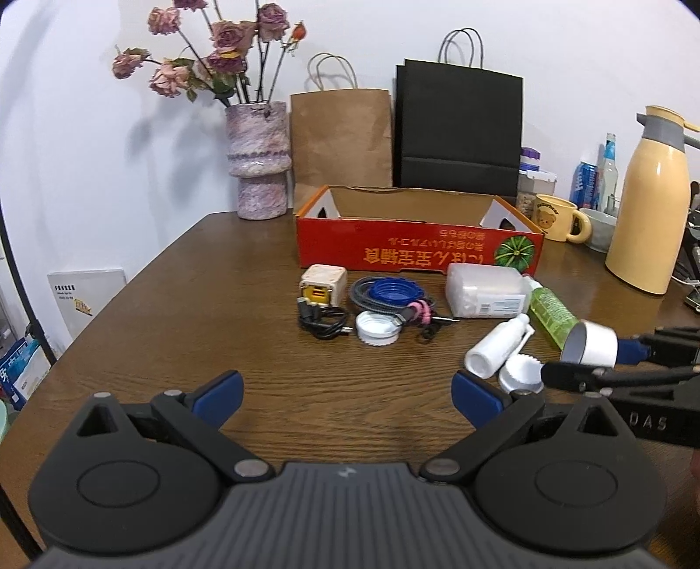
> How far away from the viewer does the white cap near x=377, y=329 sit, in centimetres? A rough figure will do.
29 centimeters
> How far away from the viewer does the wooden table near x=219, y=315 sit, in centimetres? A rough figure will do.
34 centimeters
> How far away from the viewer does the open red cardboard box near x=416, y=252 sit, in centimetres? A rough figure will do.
41 centimeters
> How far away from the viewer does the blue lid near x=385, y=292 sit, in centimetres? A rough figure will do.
35 centimeters
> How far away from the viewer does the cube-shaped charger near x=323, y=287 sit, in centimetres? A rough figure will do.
34 centimeters
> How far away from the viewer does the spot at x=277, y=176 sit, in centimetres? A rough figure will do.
62 centimeters
